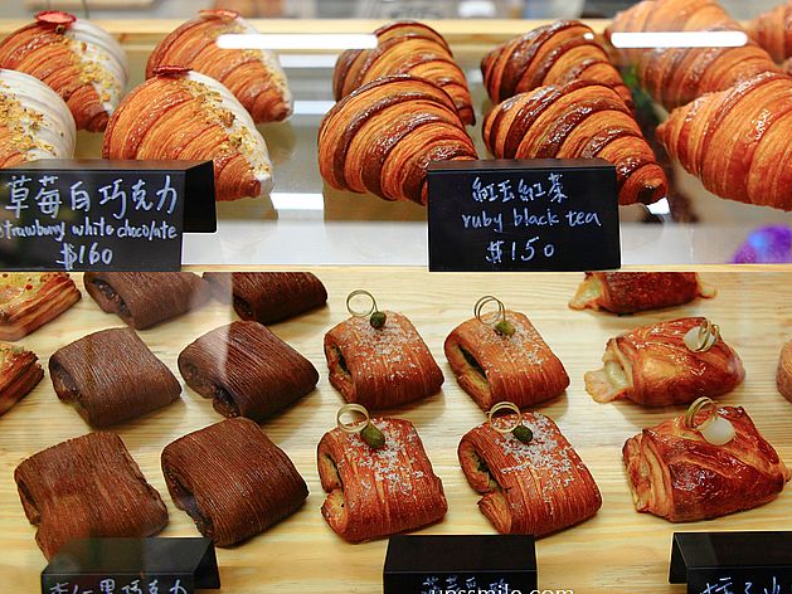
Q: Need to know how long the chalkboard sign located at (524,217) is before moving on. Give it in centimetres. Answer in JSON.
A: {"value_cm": 11.2}
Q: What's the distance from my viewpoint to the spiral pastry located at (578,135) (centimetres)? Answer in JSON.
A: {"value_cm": 99.5}
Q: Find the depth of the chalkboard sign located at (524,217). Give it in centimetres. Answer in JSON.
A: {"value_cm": 87.6}
